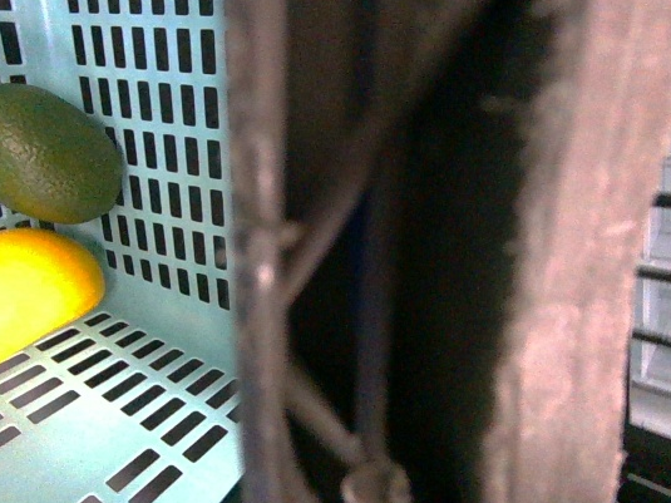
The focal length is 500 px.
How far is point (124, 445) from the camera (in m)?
0.229
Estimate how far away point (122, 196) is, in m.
0.284
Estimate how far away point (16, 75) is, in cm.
26.5
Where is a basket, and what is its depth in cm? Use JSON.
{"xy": [108, 423], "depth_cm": 23.9}
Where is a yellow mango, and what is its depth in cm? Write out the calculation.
Pixel: (19, 282)
Edge pixels: (2, 231), (30, 342)
Size in the image = sqrt((30 - 2)^2 + (342 - 231)^2) = 114 px
Real size ≈ 6.0 cm
Depth = focal length * real size / size in the image = 500 * 6.0 / 114 = 26.3 cm
